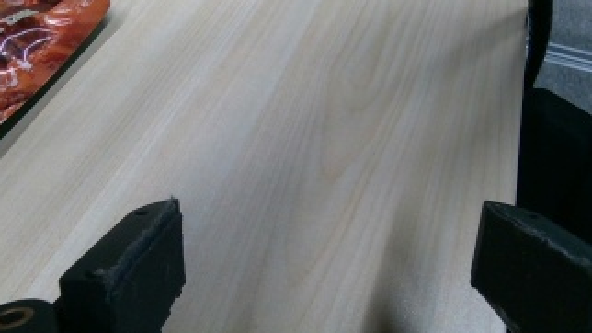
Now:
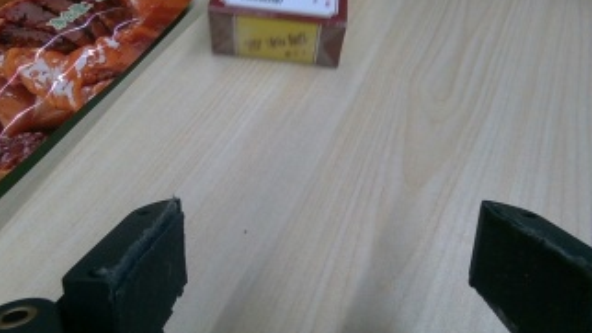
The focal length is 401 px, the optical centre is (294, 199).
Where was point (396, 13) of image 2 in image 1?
[318, 4]
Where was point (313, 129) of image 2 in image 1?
[229, 131]
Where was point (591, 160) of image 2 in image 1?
[514, 133]
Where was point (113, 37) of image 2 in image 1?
[25, 59]
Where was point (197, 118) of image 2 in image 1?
[112, 132]
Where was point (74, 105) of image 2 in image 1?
out of view
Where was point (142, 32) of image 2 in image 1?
[56, 50]
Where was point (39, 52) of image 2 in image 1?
out of view
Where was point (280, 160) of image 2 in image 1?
[195, 166]
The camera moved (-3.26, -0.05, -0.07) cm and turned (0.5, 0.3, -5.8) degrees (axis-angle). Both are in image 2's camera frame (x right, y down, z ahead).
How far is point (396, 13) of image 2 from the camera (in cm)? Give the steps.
Match in image 1: (318, 4)
Lens distortion: small
With the camera's turn undone = (318, 4) rotated by (-0.5, -0.3, 5.8) degrees = (335, 12)
Parallax in x = 335 - 396 = -61 px
Pixels from centre = 335 - 294 = 41 px
Depth = (focal length * move right - pixels from centre * move ahead) / parallax = (401 * (-3.26) - 41 * (-0.07)) / (-61) = (-1307.26 - (-2.87)) / (-61) = -1304.39 / (-61) = 21.4 cm
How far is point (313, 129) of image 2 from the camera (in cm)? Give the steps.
Match in image 1: (229, 131)
Lens distortion: small
With the camera's turn undone = (229, 131) rotated by (-0.5, -0.3, 5.8) degrees = (234, 128)
Parallax in x = 234 - 313 = -79 px
Pixels from centre = 234 - 294 = -60 px
Depth = (focal length * move right - pixels from centre * move ahead) / parallax = (401 * (-3.26) - (-60) * (-0.07)) / (-79) = (-1307.26 - 4.2) / (-79) = -1311.46 / (-79) = 16.6 cm
